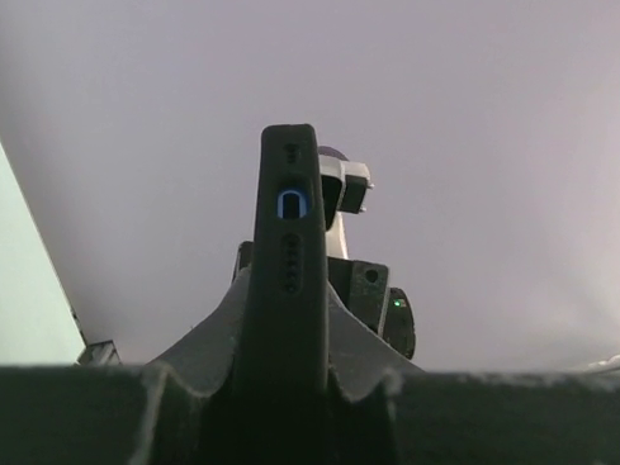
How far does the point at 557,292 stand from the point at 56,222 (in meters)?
0.85

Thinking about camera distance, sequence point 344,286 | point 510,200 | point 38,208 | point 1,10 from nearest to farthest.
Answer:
point 344,286, point 1,10, point 38,208, point 510,200

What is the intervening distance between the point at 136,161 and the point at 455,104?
1.631ft

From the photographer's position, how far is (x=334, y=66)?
2.391ft

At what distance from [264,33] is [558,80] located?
457 mm

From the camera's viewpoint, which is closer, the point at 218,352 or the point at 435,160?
the point at 218,352

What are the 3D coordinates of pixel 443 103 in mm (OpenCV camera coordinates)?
(204, -199, 763)

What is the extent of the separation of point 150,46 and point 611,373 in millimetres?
962

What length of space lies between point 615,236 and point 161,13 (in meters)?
0.82

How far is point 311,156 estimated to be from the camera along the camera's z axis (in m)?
0.11

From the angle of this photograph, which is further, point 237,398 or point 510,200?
point 510,200

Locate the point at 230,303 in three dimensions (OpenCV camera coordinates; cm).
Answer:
(-1.8, 1.6, 11.1)

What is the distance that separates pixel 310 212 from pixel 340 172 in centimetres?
19.6

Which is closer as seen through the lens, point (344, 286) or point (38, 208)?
point (344, 286)

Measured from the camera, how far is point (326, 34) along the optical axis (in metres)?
0.71

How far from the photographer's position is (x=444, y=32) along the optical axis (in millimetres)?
730

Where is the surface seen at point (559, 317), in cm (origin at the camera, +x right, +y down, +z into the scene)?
(44.5, 15.1, 90.3)

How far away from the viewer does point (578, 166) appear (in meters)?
0.82

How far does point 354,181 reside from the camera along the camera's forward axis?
0.30m

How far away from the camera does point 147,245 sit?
78.3 centimetres

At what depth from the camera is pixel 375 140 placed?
77.0 centimetres

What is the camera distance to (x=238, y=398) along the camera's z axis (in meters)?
0.07

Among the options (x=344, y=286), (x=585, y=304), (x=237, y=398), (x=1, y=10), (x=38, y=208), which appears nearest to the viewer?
(x=237, y=398)
